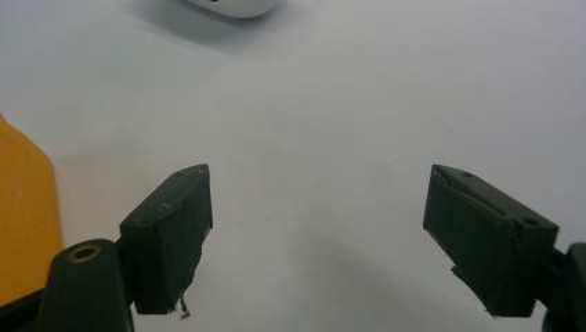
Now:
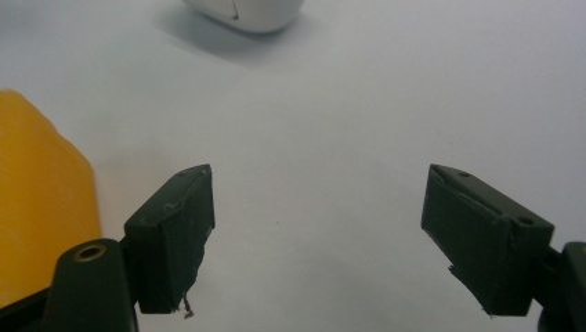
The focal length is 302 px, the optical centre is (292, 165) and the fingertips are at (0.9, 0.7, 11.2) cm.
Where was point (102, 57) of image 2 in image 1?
[66, 43]
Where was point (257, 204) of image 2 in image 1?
[245, 200]
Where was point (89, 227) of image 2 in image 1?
[45, 229]
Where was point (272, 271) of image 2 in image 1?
[266, 272]
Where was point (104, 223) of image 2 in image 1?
[65, 224]
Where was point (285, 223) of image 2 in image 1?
[277, 220]
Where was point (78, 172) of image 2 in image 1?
[32, 168]
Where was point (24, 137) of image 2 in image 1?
out of view
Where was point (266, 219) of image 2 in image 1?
[255, 216]
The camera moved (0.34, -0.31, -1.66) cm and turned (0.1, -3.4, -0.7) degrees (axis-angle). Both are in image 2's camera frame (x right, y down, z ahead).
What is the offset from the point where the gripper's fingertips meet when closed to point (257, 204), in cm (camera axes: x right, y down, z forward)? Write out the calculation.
Same point in image 1: (245, 200)
Lens distortion: small
Corrected for the turn = (245, 200) rotated by (-0.1, 3.4, 0.7) degrees = (263, 200)
Parallax in x = 263 - 257 = 6 px, too small to triangulate
Depth by eye ~ 17.3 cm
Right of the camera = (x - centre x) * depth / focal length = (257 - 292) * 17.3 / 302 = -2.0 cm
Down from the camera = (y - centre y) * depth / focal length = (204 - 165) * 17.3 / 302 = 2.2 cm
From the fingertips = (right, down, depth) - fingertips = (-2.0, 2.2, 17.3) - (0.9, 0.7, 11.2) = (-2.9, 1.5, 6.1) cm
Between the fingers? no
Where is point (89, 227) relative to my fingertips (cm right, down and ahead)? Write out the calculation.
Same point in image 1: (45, 229)
Lens distortion: small
Corrected for the turn = (45, 229) rotated by (-0.1, 3.4, 0.7) degrees = (73, 224)
Parallax in x = 73 - 89 = -16 px
Pixels from centre = 73 - 292 = -219 px
Depth = (focal length * move right - pixels from centre * move ahead) / parallax = (302 * 0.34 - (-219) * (-1.66)) / (-16) = (102.68 - 363.54) / (-16) = -260.86 / (-16) = 16.3 cm
Right of the camera ~ -11.1 cm
Down from the camera ~ 3.4 cm
From the fingertips = (right, down, depth) - fingertips = (-11.1, 3.4, 16.3) - (0.9, 0.7, 11.2) = (-12.0, 2.7, 5.1) cm
Between the fingers? no
